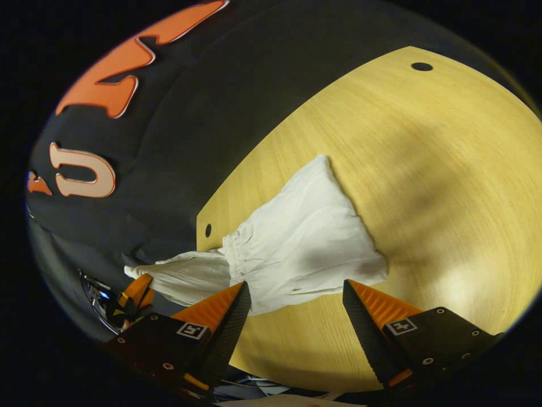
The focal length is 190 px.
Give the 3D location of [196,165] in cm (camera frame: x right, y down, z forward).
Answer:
(-22.3, -12.8, 49.9)

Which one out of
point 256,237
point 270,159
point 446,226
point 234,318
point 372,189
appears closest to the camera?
point 234,318

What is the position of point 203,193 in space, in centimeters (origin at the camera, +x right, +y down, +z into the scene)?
(-25.1, -4.2, 64.0)

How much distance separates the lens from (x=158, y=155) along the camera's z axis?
15.98 inches

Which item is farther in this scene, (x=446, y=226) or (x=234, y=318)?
(x=446, y=226)

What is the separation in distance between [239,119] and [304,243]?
37.2 cm

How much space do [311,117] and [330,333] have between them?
19.89 inches

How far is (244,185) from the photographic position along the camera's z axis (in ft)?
1.719

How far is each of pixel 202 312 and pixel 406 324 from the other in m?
0.121

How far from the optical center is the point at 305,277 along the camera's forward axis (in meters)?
0.229

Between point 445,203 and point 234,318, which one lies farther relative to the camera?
point 445,203

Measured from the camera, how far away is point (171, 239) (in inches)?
30.63

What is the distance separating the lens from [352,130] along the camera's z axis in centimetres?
28.8

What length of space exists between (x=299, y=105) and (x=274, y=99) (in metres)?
0.084

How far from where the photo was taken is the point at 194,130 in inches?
15.24

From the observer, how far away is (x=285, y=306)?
0.936 ft

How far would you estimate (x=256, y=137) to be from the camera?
503 millimetres

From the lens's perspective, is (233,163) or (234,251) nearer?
(234,251)

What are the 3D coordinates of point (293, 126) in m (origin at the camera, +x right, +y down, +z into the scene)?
(0.055, -0.227, 0.431)

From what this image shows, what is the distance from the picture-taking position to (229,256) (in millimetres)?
383

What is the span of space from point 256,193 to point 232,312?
38.5cm

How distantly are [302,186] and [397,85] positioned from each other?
0.318m

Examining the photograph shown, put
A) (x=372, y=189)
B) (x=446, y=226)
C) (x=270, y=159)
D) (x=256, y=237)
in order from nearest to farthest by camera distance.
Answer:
(x=446, y=226) → (x=372, y=189) → (x=256, y=237) → (x=270, y=159)
